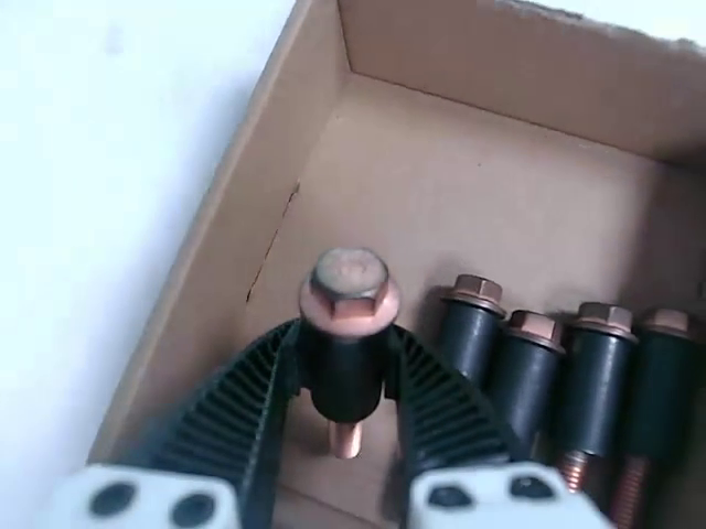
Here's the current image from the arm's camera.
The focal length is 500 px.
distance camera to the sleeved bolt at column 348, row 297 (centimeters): 10.3
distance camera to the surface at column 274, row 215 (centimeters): 18.0
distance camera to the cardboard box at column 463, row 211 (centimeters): 18.6
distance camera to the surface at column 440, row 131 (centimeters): 19.6
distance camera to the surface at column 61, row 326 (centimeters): 18.2
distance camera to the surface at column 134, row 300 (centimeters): 18.4
